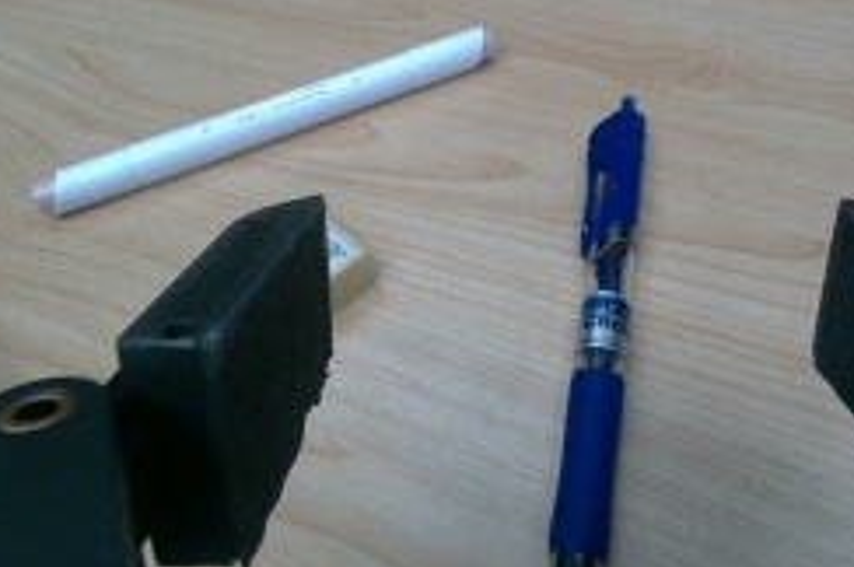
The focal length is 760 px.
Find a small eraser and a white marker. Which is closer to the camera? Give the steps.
Small eraser: pixel (355, 264), depth ≈ 18.9 cm
White marker: pixel (313, 103), depth ≈ 23.6 cm
Depths: 18.9 < 23.6
Answer: small eraser
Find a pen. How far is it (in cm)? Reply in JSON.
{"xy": [617, 141], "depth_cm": 21.1}
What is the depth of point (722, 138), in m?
0.223
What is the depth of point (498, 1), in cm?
28.2
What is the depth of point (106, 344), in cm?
19.2
